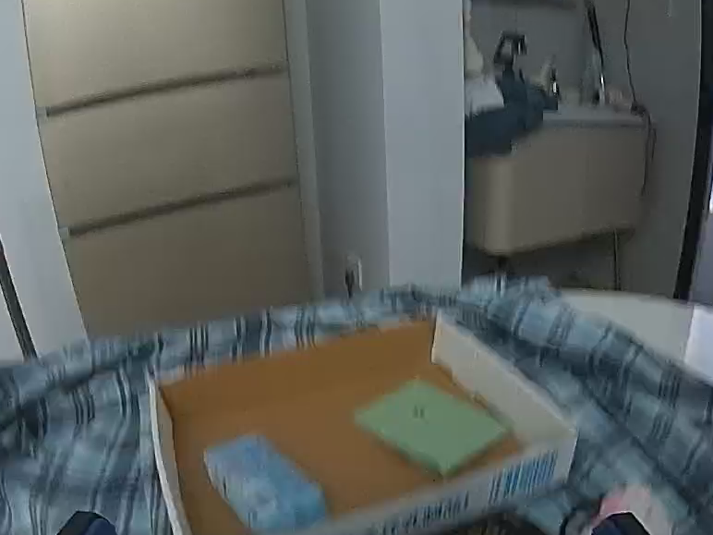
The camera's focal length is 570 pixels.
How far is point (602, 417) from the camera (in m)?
0.401
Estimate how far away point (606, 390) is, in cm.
42.3
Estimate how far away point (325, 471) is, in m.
0.370
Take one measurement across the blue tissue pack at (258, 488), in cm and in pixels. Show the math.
Actual span ~ 4.5 cm
Endpoints: (232, 508), (291, 463)
Span in pixels = sqrt((291 - 232)**2 + (508 - 463)**2) = 74 px
